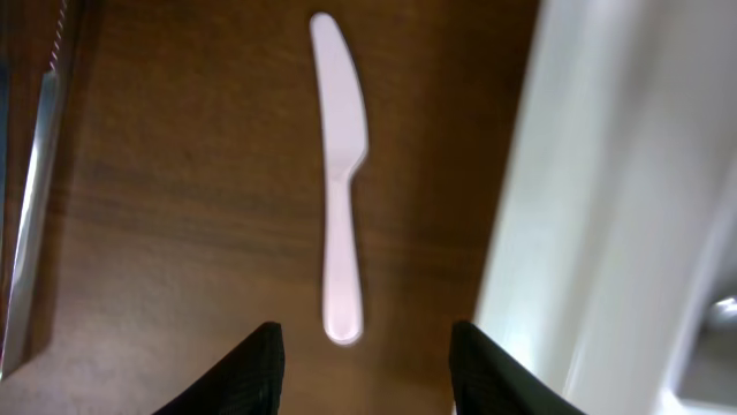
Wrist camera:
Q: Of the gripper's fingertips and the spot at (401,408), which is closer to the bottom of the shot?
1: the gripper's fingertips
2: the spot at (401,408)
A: 2
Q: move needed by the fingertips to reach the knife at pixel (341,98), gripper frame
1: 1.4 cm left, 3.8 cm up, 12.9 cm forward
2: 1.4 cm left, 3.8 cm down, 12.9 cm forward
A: 1
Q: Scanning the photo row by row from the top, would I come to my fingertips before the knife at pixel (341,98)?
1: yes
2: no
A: 2
